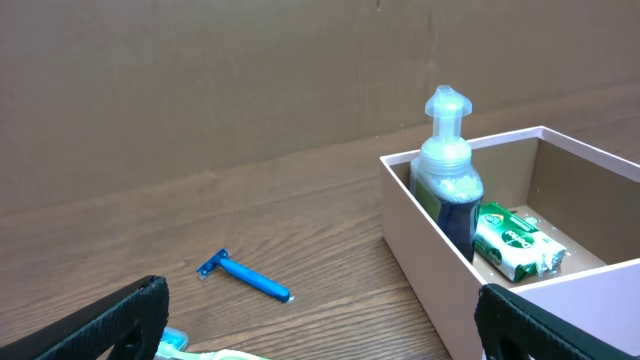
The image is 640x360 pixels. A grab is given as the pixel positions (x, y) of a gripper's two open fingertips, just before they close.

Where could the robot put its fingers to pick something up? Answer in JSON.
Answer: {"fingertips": [[233, 290], [258, 269]]}

